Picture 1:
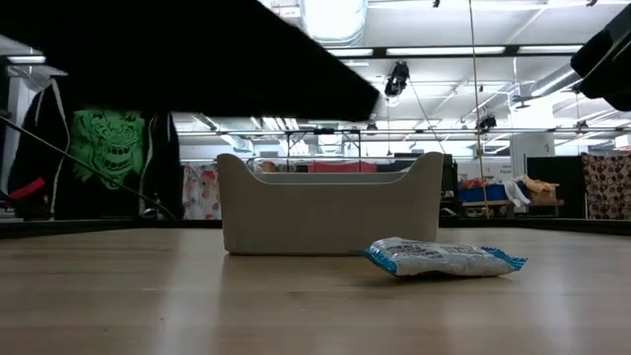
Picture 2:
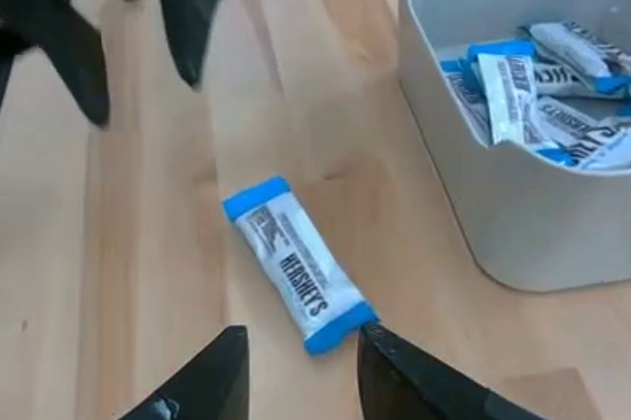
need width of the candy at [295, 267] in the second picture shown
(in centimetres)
2.9 centimetres.
